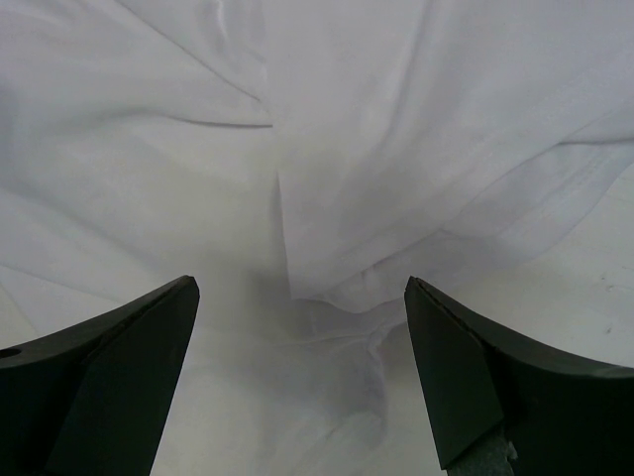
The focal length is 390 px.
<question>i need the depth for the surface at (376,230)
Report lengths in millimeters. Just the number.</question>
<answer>200</answer>
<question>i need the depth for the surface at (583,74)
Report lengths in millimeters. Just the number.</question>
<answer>170</answer>
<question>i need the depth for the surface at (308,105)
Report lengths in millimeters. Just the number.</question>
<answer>192</answer>
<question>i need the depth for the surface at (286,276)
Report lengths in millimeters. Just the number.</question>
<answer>214</answer>
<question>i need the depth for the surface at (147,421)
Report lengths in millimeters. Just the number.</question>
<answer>107</answer>
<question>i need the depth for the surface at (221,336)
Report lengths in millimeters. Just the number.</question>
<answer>229</answer>
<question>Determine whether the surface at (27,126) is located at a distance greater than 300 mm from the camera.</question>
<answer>no</answer>
